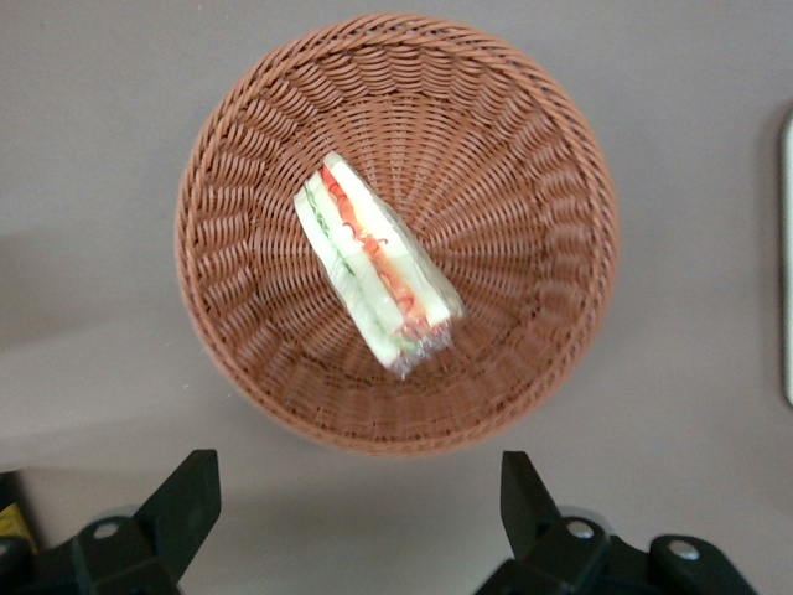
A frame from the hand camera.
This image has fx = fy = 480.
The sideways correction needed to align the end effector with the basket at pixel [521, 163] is 10.0 cm to the right.
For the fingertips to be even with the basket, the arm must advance 20.2 cm.
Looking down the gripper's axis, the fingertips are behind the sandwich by 11.8 cm.
